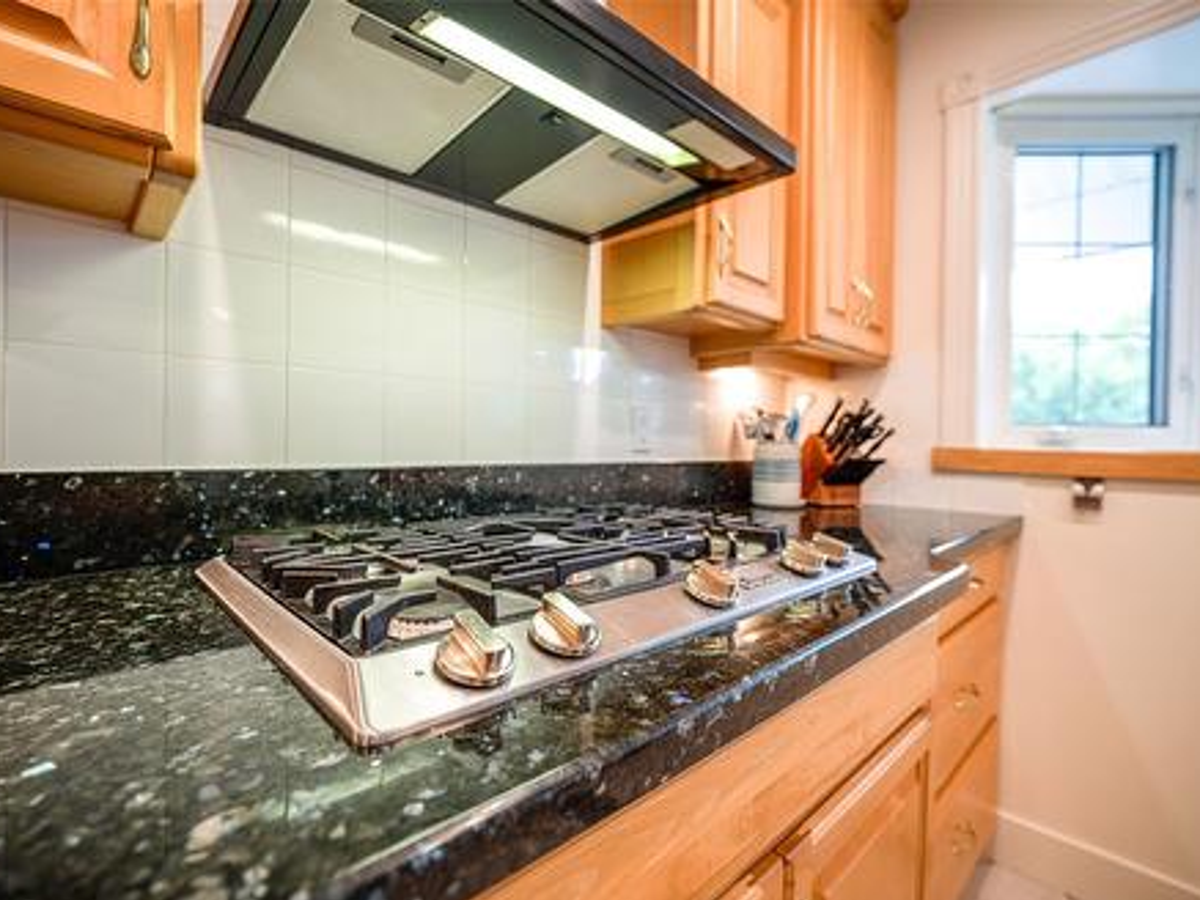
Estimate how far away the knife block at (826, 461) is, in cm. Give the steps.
Opposite edges: (817, 432), (817, 507)
Real size ≈ 20.6 cm
Apparent size = 507 − 432 = 75 px
Focal length ≈ 610 px
Distance = focal length × real size ÷ apparent size = 610 × 20.6 ÷ 75 = 167.5 cm
